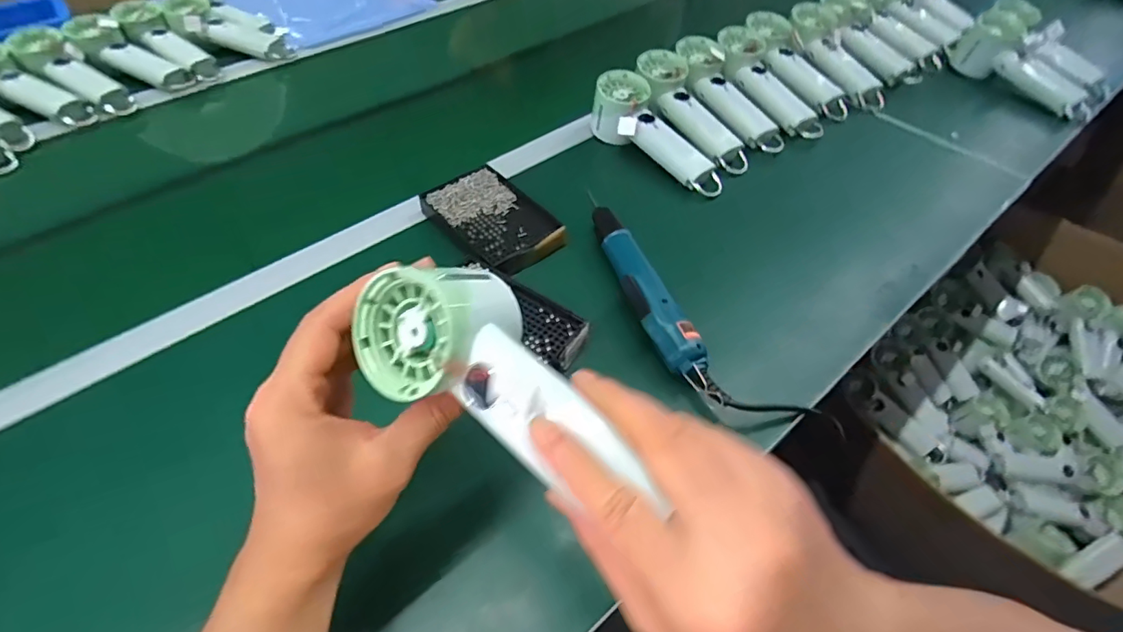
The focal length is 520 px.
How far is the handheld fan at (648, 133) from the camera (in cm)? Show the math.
Endpoints: (590, 113), (722, 185)
True size ≈ 17.5 cm
Size in the image = √((722 - 590)² + (185 - 113)²) = 150 px
Depth = focal length × true size / size in the image = 520 × 17.5 / 150 = 60.7 cm
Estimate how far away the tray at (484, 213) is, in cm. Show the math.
Endpoints: (444, 183), (542, 259)
True size ≈ 12.8 cm
Size in the image = √((542 - 444)² + (259 - 183)²) = 124 px
Depth = focal length × true size / size in the image = 520 × 12.8 / 124 = 53.7 cm
